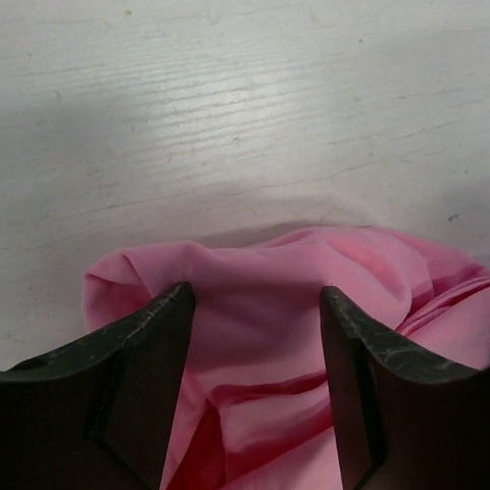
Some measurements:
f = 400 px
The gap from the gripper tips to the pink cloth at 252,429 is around 2.4 in.
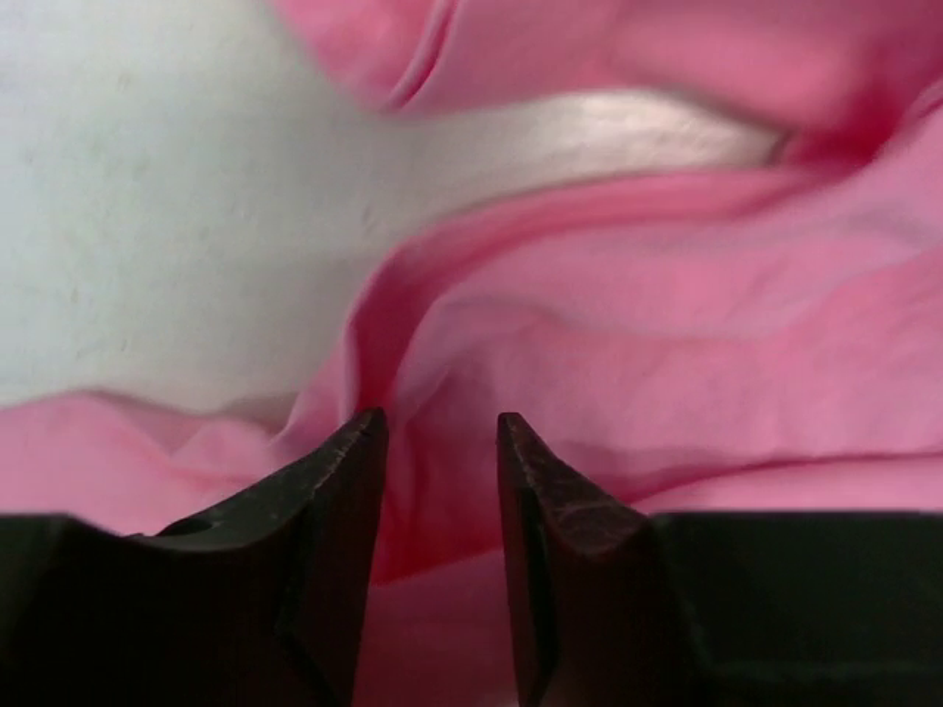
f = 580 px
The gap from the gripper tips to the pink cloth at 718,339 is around 2.8 in.
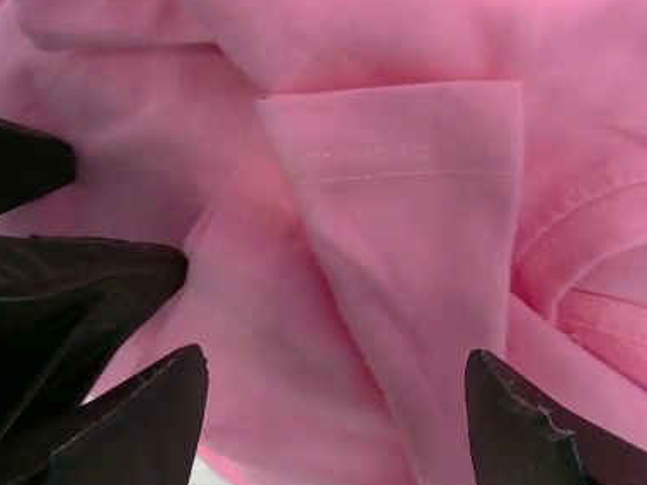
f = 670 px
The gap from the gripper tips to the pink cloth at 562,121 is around 3.3 in.
